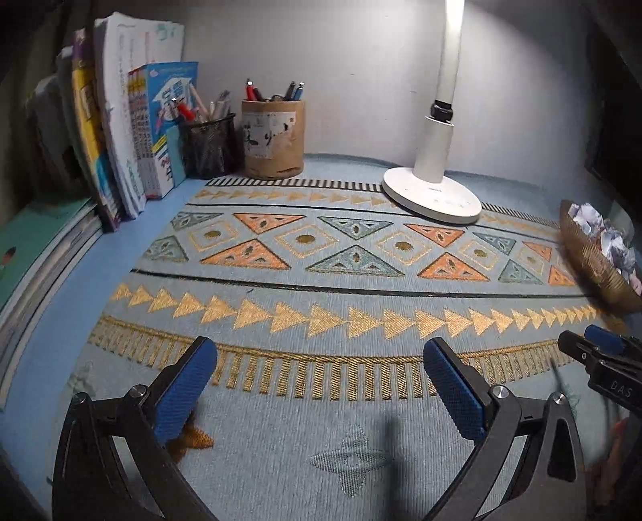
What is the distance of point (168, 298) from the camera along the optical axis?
0.179 m

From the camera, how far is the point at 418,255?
0.234 meters

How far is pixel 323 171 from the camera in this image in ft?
1.259

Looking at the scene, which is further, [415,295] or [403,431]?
[415,295]

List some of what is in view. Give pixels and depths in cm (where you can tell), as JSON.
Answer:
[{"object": "tan pen pot", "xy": [272, 141], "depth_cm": 31.0}, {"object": "black mesh cup", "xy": [206, 146]}, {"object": "patterned mat", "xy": [321, 280], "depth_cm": 20.3}, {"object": "desk", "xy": [52, 321]}]

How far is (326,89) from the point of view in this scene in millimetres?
330

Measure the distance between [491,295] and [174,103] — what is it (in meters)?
0.487

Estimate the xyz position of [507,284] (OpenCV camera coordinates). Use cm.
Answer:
(20.2, 1.8, 20.6)

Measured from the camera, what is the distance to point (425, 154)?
1.055 feet

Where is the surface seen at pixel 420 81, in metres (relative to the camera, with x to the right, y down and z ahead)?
(0.172, -0.313, 0.299)

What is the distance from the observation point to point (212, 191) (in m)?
0.324

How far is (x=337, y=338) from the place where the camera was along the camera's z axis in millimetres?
164

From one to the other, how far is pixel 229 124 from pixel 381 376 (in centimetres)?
39.7

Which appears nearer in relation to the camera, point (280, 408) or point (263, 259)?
point (280, 408)

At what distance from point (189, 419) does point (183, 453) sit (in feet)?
0.079

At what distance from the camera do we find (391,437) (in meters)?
0.112

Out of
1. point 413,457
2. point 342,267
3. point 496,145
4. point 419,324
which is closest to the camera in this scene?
point 413,457

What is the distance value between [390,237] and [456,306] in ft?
0.343
